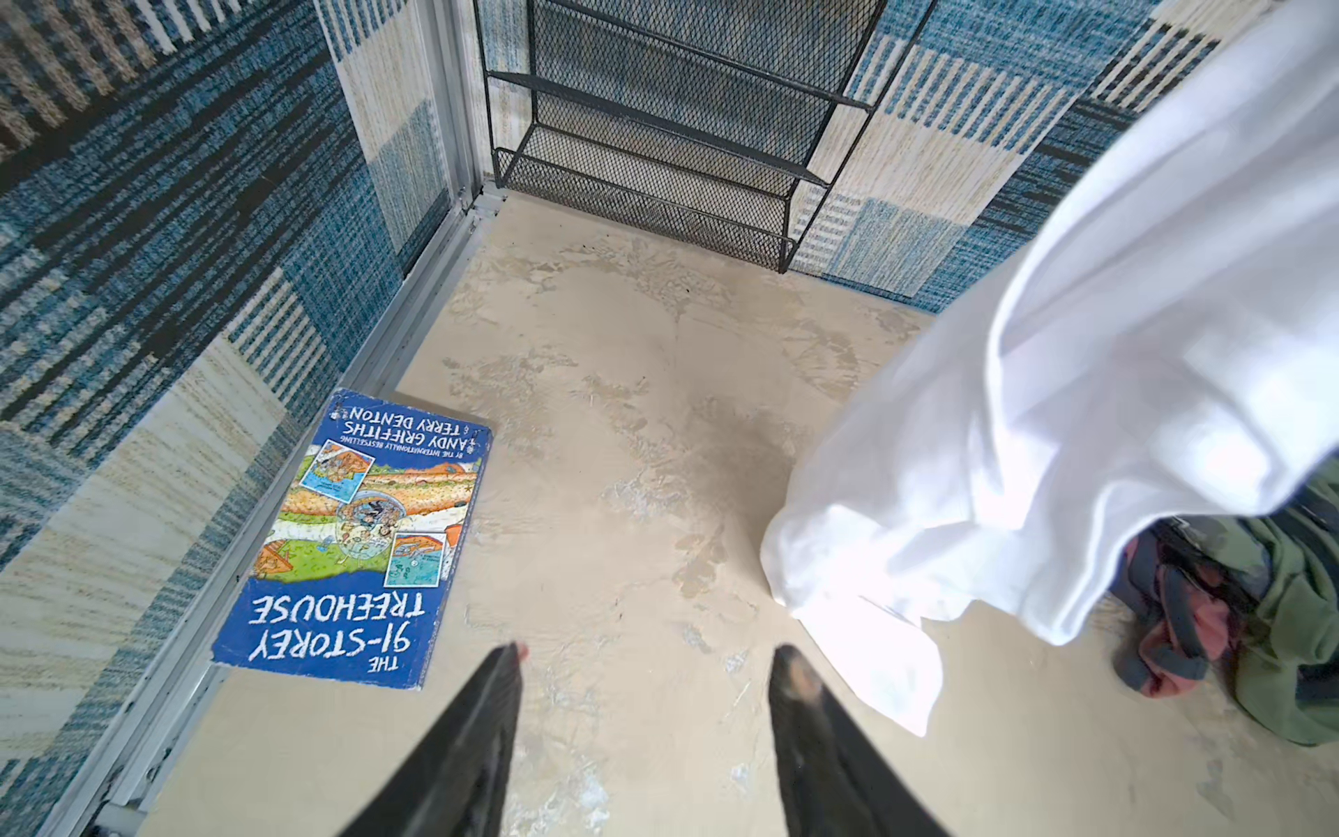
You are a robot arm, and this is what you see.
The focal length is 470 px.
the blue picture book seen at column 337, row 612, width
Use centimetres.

13.2 cm

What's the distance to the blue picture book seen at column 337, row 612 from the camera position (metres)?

0.333 m

